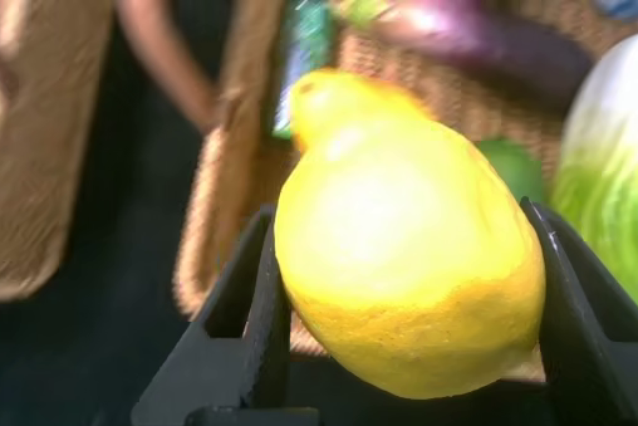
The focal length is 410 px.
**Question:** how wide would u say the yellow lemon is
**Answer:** 0.067 metres

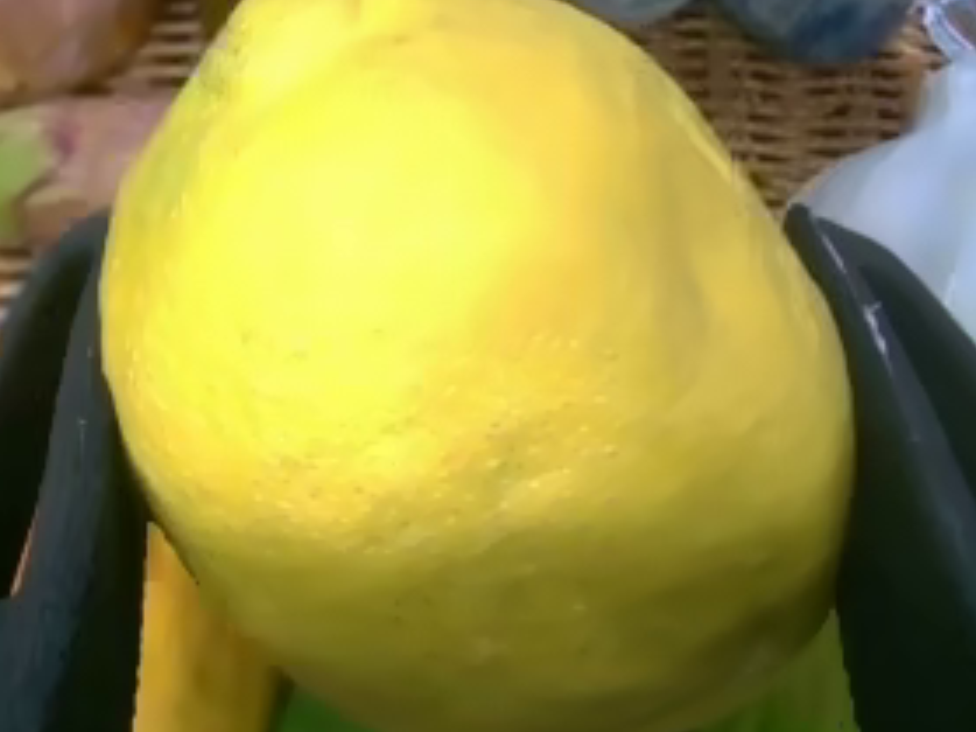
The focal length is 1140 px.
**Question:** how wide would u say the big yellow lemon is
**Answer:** 0.076 metres

